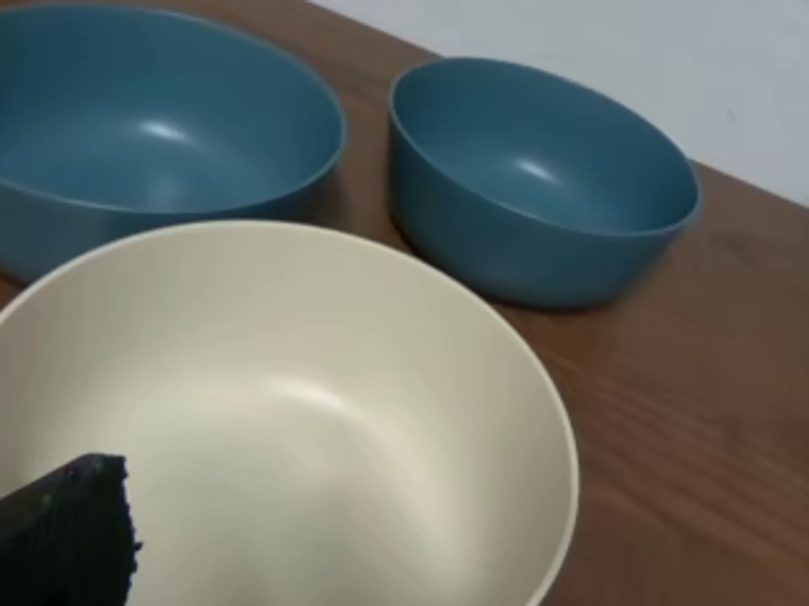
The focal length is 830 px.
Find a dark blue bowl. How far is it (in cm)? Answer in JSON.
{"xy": [543, 188], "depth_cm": 50.1}
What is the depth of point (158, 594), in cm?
23.6
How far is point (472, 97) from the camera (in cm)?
48.5
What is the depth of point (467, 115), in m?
0.49
